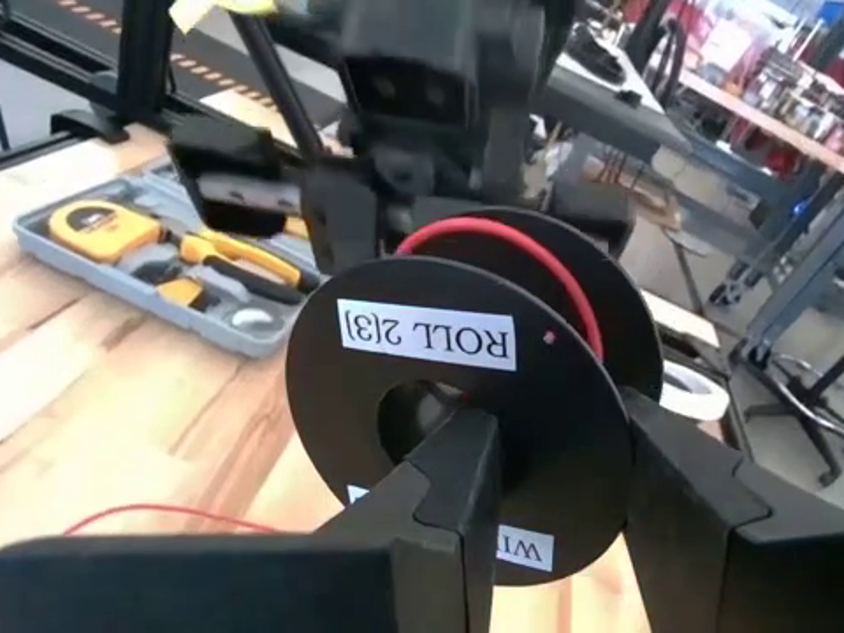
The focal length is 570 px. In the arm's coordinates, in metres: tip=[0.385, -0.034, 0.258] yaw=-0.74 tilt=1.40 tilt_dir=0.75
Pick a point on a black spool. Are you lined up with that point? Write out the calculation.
Black spool: at (477, 377)
Spot straight below the gripper: below the picture
Error right in the picture ≈ -0.020 m
Error up in the picture ≈ -0.008 m, ignoring height (the point only appears above the landing spot because of the viewpoint)
Picture right, in the arm's axes = (cos(yaw), sin(yaw)) = (cos(-0.74), sin(-0.74)) = (0.738, -0.674)
Picture up, in the arm's axes = (-sin(yaw), cos(yaw)) = (0.674, 0.738)
Move = error right × picture right + error up × picture up = -0.020 × (0.738, -0.674) + (-0.008) × (0.674, 0.738) = (-0.020, 0.008) m
New position = tip + move = (0.385, -0.034) + (-0.020, 0.008) = (0.365, -0.026) m
Distance to move = √((-0.020)² + 0.008²) = 0.022 m
Lined up (within 0.02 m)? 0.022 ≥ 0.02, so no
